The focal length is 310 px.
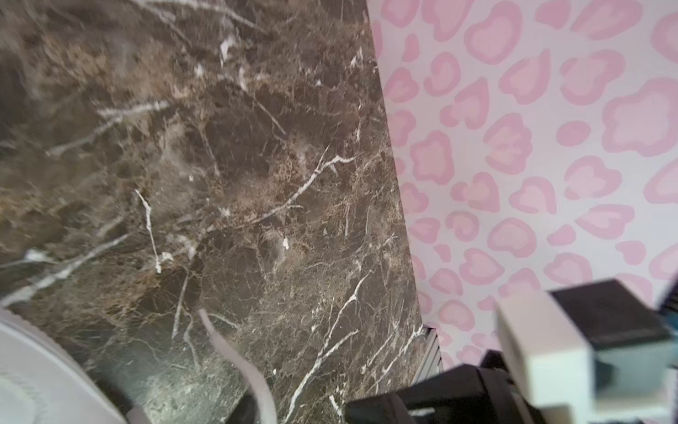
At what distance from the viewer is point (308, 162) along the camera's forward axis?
35.1 cm

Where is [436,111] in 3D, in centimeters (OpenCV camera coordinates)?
(16.2, -15.7, 54.6)

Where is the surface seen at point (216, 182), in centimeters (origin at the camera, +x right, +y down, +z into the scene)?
(-10.3, -2.2, 25.1)

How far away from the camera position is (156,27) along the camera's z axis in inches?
8.66

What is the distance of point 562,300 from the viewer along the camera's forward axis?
4.89 inches

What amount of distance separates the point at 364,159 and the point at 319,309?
0.21 meters

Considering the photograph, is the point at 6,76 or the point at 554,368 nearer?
the point at 554,368

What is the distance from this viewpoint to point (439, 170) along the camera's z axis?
0.58 m

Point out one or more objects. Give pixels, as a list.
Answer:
- lace (266, 408)

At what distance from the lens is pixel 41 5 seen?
167 mm

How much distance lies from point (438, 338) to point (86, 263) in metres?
0.69

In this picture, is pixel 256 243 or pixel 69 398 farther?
pixel 256 243

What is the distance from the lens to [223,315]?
0.811 ft

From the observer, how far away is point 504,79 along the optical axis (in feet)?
1.60

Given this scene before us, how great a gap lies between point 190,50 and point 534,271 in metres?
0.59

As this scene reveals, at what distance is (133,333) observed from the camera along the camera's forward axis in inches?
7.49

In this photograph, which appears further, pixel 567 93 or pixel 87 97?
pixel 567 93

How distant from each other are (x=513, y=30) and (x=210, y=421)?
0.57m
